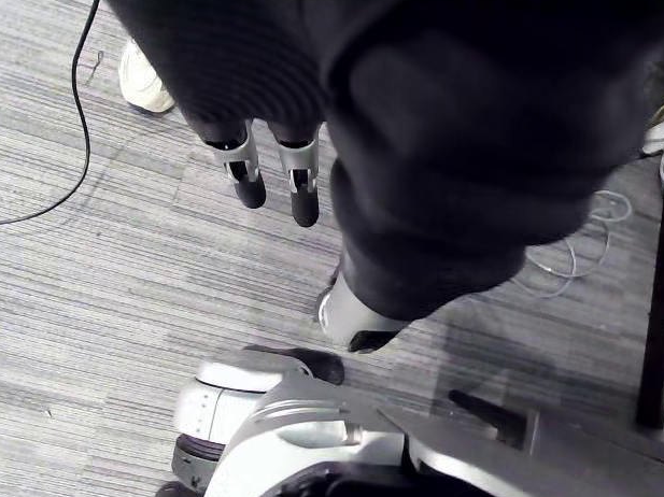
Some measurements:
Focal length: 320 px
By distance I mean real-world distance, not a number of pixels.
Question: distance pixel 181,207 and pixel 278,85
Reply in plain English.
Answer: Around 613 mm.

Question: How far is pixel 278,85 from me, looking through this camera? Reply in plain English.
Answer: Approximately 81 mm.

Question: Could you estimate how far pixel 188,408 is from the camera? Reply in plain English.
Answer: 289 mm or so.

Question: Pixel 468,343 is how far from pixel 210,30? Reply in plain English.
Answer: ~710 mm

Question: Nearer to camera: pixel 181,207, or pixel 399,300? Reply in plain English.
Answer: Pixel 399,300 sits closer.

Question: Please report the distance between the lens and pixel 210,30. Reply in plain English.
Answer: Estimated at 69 mm.

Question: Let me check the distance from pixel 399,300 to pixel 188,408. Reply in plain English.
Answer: About 266 mm, straight-line.

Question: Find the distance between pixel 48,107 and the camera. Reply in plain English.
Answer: Pixel 48,107 sits about 622 mm away.

